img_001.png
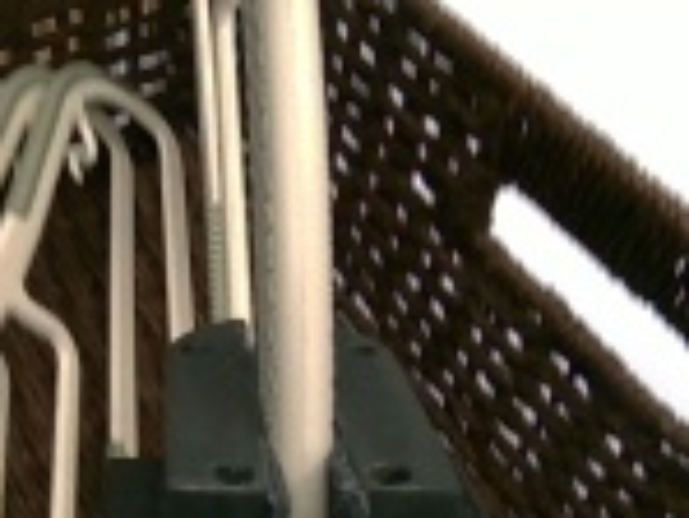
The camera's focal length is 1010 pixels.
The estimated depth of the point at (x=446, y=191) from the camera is 283mm.
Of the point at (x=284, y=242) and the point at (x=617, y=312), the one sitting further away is the point at (x=617, y=312).
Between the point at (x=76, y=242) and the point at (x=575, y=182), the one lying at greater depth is the point at (x=76, y=242).
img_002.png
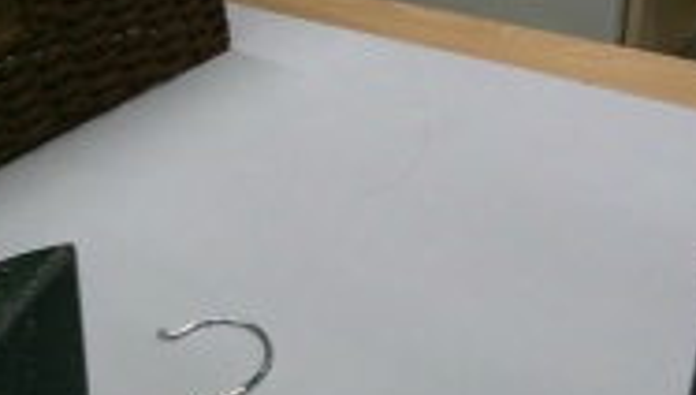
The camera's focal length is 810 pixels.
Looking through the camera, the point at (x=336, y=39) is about 561mm away.
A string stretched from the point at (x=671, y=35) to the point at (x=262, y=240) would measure 1537mm.
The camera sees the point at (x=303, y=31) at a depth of 578mm.
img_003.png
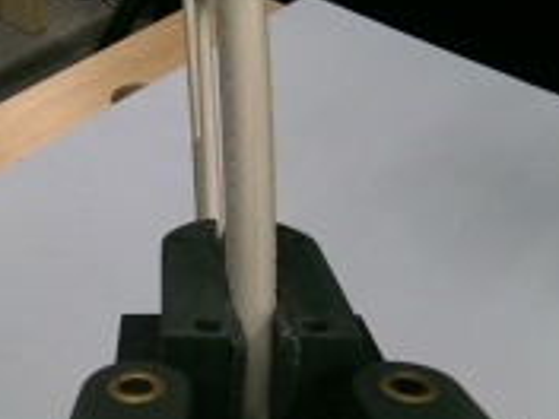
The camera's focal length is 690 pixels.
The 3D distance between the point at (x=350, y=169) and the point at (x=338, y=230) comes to 71mm.
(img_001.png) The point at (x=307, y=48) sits 85mm from the camera.
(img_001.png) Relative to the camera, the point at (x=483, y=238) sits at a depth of 279mm.
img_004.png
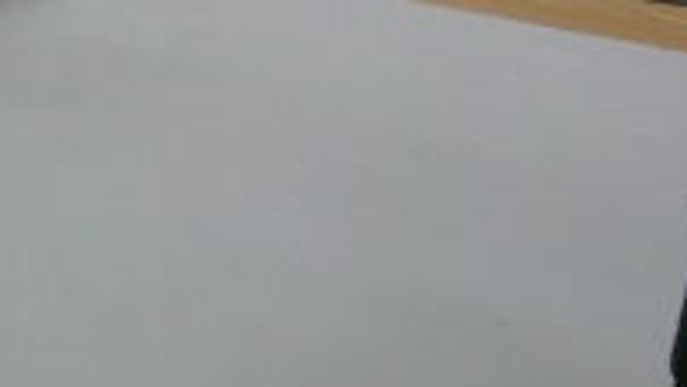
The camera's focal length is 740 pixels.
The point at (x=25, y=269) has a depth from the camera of 294mm.
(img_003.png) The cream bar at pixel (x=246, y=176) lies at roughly 84mm from the camera.
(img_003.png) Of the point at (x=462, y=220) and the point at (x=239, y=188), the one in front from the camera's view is the point at (x=239, y=188).
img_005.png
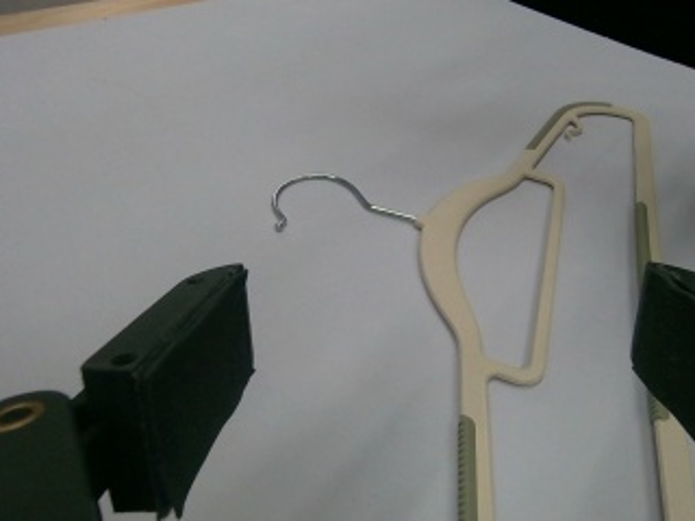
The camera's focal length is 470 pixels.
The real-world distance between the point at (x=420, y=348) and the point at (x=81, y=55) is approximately 325mm.
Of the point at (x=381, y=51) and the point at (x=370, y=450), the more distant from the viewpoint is the point at (x=381, y=51).
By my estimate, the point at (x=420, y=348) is 196mm from the camera.
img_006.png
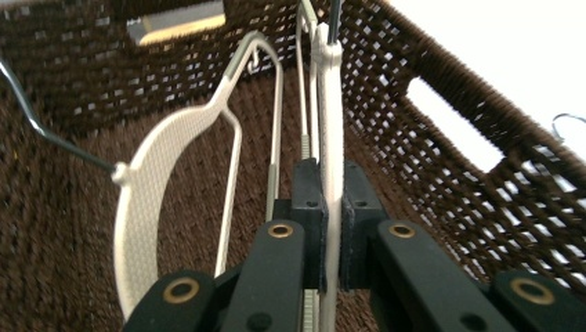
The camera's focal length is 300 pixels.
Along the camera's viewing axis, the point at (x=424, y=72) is 198mm out.
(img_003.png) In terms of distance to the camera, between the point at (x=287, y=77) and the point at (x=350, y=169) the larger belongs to the point at (x=287, y=77).
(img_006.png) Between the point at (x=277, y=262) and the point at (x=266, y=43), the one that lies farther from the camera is the point at (x=266, y=43).
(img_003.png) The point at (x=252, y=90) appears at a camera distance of 84mm.
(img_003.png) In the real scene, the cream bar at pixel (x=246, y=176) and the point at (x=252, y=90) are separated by 10mm, point to point.
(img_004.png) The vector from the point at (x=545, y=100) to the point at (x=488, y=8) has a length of 140mm.
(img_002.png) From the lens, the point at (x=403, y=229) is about 379mm away.
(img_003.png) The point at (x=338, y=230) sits 506mm from the camera.
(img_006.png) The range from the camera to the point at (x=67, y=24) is 210mm.
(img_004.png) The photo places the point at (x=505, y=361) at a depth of 259mm.
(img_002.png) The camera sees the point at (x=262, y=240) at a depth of 382mm.
